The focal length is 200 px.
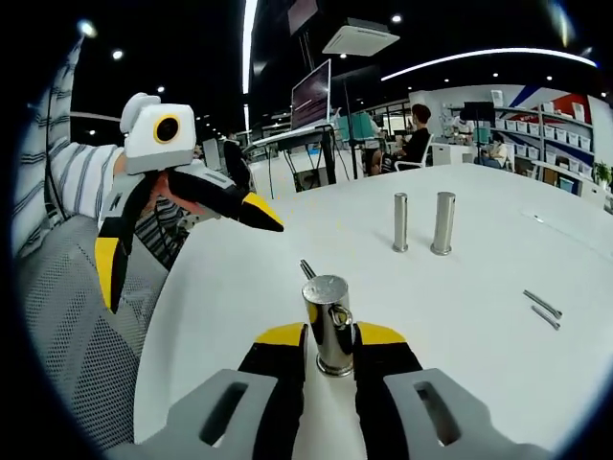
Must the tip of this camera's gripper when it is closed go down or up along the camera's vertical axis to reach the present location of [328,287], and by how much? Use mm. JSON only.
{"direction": "up", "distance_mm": 40}

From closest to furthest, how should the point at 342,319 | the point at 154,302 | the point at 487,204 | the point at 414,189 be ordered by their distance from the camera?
the point at 342,319
the point at 154,302
the point at 487,204
the point at 414,189

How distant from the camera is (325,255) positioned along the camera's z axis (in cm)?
22.7

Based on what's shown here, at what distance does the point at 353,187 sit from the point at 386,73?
5.42 m

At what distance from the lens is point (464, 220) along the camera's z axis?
0.25m

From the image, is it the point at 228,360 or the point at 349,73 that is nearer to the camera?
the point at 228,360

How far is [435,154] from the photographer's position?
288.5cm

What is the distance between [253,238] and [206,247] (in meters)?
0.09

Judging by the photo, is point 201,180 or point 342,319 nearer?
point 342,319

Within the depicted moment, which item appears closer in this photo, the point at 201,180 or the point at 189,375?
the point at 189,375

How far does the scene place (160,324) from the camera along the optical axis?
142 millimetres

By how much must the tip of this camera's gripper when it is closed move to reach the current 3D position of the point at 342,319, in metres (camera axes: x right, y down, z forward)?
(0.006, -0.026, -0.047)

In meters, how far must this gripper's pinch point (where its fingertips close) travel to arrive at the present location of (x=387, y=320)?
0.04

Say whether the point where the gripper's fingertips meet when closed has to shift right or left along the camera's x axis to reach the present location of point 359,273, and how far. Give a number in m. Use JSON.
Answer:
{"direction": "right", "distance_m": 0.034}

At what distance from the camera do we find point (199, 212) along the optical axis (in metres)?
0.19

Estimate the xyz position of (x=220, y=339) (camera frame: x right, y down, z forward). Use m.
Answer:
(-0.078, 0.083, 0.130)

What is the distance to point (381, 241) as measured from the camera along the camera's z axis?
0.24 metres

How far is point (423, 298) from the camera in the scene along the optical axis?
141 millimetres

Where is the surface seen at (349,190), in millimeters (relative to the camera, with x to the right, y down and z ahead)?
(72, -106, 480)

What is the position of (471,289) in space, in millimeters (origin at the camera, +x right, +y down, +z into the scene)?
(131, 48, 133)

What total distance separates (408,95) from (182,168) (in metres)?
6.91

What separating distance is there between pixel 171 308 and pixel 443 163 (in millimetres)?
3696

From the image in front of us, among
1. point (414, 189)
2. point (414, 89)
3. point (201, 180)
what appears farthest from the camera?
point (414, 89)

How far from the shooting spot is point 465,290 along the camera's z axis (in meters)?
0.14

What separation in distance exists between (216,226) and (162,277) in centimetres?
18.1

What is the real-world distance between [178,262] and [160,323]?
0.471 ft

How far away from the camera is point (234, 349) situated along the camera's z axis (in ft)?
0.40
